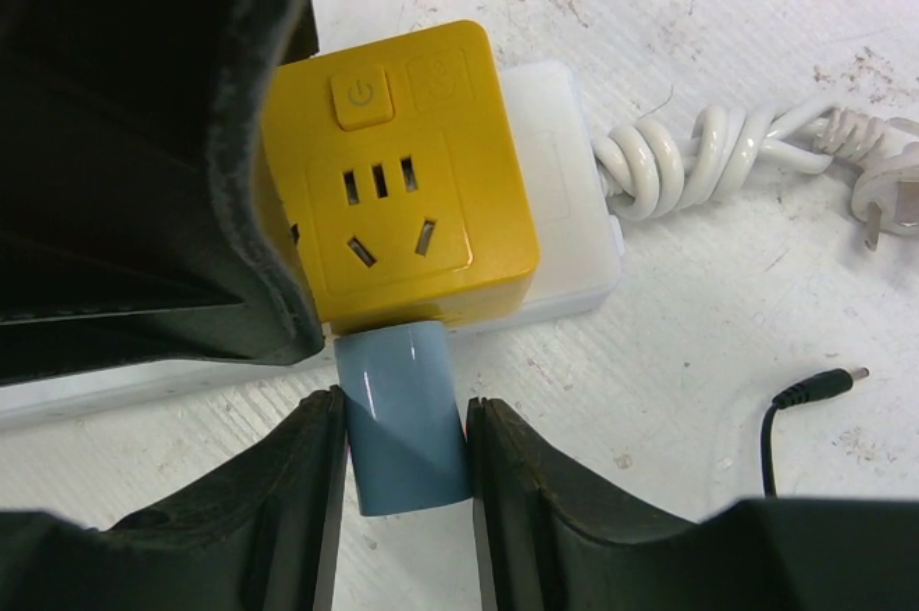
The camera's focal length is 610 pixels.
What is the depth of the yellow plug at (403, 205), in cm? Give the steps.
Physical size ~ 6.2 cm
Edges: (364, 45), (431, 319)
Size in pixels = sqrt((431 - 364)**2 + (319 - 45)**2) = 282 px
Distance = focal length * physical size / size in pixels = 610 * 6.2 / 282 = 13.4 cm
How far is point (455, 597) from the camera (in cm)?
20.1
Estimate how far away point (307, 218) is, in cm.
12.8
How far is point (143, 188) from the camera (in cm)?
6.5
